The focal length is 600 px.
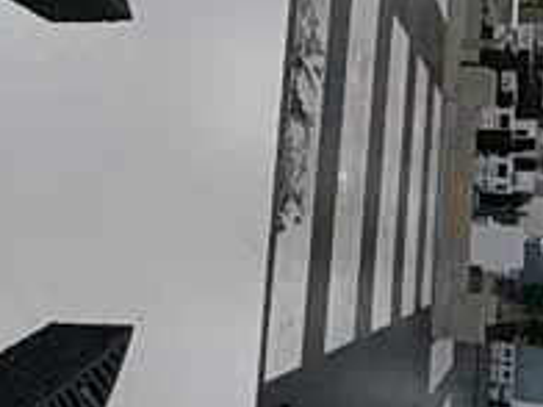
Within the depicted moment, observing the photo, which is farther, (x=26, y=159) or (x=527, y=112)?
(x=527, y=112)

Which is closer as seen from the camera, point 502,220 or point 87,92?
point 87,92

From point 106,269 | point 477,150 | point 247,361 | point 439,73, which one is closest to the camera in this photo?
point 106,269

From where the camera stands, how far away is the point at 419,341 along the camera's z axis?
18.990 ft

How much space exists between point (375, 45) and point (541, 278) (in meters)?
11.138

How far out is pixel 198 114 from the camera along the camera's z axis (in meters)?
0.521

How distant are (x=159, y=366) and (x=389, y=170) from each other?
12.741ft

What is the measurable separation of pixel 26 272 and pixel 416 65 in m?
4.931

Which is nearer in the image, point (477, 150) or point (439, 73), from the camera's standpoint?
point (439, 73)

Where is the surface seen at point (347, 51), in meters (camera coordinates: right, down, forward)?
(0.424, -0.842, 3.256)

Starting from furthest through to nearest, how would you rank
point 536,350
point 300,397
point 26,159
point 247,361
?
1. point 536,350
2. point 300,397
3. point 247,361
4. point 26,159

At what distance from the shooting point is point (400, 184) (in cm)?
458.3

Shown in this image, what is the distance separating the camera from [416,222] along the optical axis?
5288mm

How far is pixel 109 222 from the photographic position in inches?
16.95

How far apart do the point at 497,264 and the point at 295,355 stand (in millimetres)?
6468

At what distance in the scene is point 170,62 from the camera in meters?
0.481

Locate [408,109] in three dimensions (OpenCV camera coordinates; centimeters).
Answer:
(111.0, -76.0, 472.9)

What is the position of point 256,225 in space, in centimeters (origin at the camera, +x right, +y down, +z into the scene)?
(-1.4, 2.2, 63.3)

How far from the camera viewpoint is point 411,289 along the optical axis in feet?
17.262

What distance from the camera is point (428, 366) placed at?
620.0 centimetres

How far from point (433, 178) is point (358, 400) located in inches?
111.65

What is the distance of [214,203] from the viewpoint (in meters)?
0.556

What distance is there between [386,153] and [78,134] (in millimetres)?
3890
